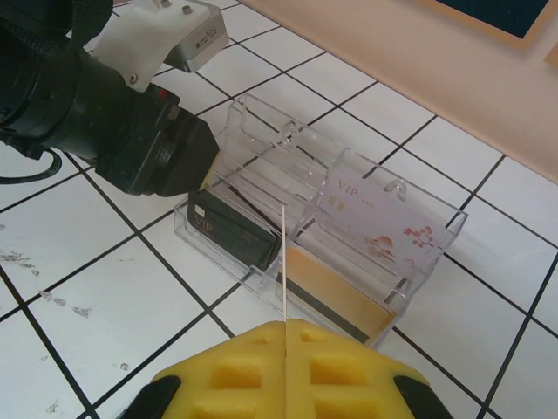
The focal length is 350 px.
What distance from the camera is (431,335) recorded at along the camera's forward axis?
28.3 centimetres

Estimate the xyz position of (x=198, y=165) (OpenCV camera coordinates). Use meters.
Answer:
(-0.057, -0.034, 0.246)

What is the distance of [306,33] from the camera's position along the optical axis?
569 mm

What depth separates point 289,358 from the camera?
6.9cm

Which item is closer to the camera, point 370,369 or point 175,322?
point 370,369

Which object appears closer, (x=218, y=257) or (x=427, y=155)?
(x=218, y=257)

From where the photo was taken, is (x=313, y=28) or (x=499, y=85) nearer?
(x=499, y=85)

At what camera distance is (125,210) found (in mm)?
324

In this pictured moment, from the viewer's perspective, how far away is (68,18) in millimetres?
132

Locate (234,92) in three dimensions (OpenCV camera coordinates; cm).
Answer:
(-5.8, -15.9, 45.3)

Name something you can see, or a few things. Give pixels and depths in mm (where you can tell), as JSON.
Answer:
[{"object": "gold card", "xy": [340, 301], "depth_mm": 268}, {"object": "black VIP card", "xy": [231, 229], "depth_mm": 274}, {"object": "thin card", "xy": [283, 263]}, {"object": "white VIP card", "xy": [384, 223]}, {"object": "clear compartment box", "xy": [349, 187]}]

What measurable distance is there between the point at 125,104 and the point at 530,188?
0.438m

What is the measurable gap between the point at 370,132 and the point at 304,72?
0.143m

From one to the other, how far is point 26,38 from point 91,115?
0.166 ft

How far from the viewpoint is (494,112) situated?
44.0cm

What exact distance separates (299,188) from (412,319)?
16.5cm

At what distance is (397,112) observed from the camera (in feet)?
1.523

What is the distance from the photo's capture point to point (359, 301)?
0.875 feet
